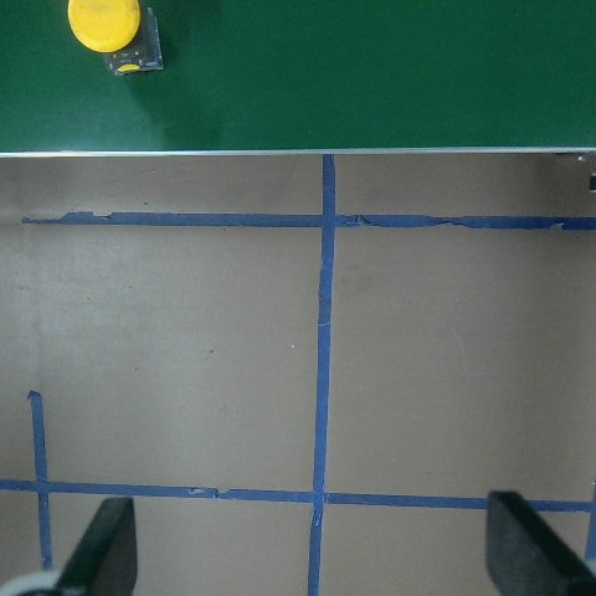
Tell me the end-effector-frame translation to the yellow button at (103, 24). left 0.105 m, then up 0.195 m, then forward 0.194 m
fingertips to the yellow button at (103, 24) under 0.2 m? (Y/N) N
